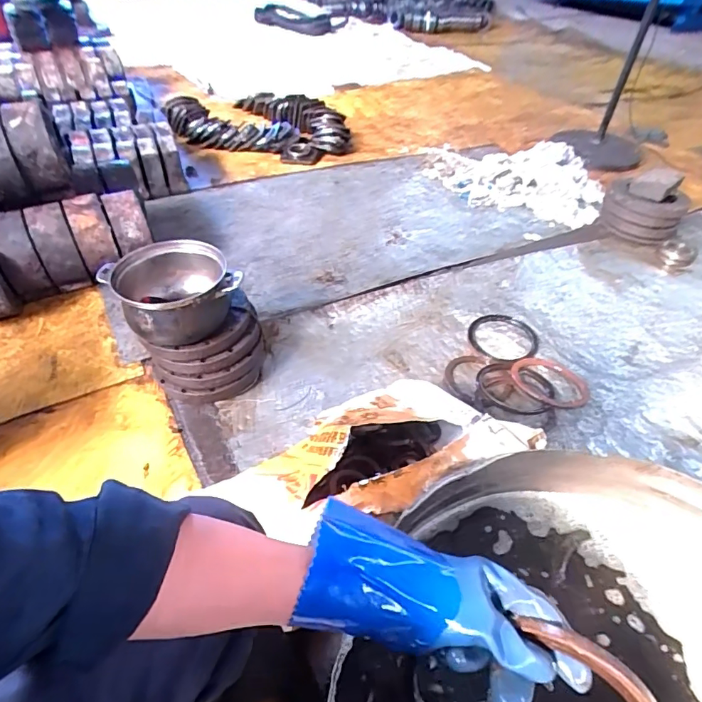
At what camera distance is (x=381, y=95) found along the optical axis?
218.1 centimetres

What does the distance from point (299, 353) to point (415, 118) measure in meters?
1.367

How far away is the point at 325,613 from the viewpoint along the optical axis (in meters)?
0.338

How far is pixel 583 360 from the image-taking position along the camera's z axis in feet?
3.707

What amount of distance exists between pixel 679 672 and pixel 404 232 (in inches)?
49.99

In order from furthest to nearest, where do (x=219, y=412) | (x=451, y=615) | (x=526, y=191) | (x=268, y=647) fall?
(x=526, y=191), (x=219, y=412), (x=268, y=647), (x=451, y=615)

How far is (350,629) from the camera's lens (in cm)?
34.4

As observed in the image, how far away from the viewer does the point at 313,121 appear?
225.0 centimetres

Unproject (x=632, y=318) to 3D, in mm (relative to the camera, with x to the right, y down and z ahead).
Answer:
(726, -81, 1234)

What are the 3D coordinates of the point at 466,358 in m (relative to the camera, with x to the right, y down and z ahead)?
(0.278, 0.020, 1.137)

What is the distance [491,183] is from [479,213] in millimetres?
119

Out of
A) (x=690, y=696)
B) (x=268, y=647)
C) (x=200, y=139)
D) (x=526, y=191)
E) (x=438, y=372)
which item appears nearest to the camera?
(x=690, y=696)

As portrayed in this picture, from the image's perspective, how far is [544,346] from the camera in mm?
1138

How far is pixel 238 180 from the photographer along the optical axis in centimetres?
204.0

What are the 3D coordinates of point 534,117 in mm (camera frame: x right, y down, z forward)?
(712, -909, 1879)

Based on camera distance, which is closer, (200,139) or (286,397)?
(286,397)

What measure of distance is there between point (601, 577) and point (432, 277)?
0.874 meters

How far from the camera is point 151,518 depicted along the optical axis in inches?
12.65

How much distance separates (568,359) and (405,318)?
0.402 metres

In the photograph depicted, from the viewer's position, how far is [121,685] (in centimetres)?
33.0

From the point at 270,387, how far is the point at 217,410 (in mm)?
123

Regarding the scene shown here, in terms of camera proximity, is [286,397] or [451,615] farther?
[286,397]

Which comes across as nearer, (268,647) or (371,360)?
(268,647)
